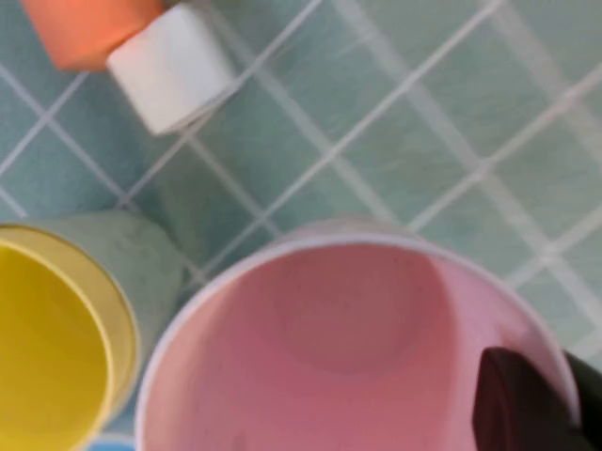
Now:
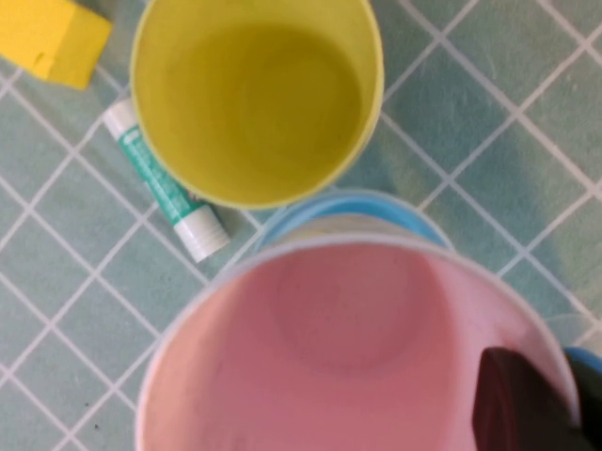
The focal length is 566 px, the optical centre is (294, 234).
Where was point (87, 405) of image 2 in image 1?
out of view
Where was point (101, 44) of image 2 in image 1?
out of view
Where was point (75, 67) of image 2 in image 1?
out of view
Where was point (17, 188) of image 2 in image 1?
out of view
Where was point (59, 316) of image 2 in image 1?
out of view
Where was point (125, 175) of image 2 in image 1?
out of view
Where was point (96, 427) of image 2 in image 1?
out of view
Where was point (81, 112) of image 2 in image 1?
out of view
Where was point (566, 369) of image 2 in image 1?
on the gripper
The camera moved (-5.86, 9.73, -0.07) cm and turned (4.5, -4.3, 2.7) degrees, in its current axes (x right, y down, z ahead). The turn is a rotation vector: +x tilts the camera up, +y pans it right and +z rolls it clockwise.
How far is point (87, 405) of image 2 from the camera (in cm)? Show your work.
Same point in image 1: out of view, so can't triangulate
Depth: about 32.3 cm
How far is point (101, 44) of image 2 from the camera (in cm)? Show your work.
Same point in image 1: out of view, so can't triangulate
Depth: about 28.6 cm
